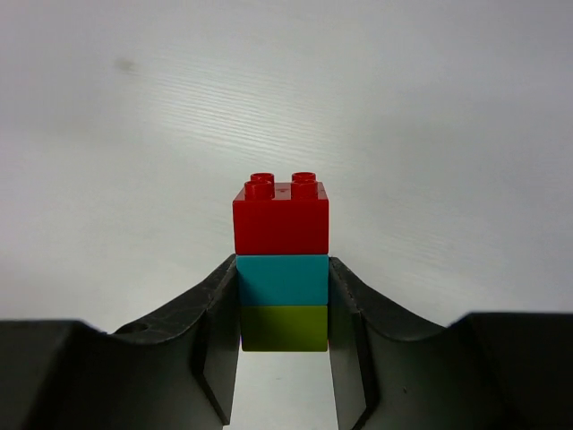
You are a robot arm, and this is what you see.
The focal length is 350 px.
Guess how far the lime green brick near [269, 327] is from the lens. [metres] 0.129 m.
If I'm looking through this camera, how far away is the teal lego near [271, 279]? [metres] 0.125 m.
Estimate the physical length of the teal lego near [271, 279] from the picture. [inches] 1.2 in.
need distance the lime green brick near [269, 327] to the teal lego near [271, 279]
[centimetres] 1.9 cm.
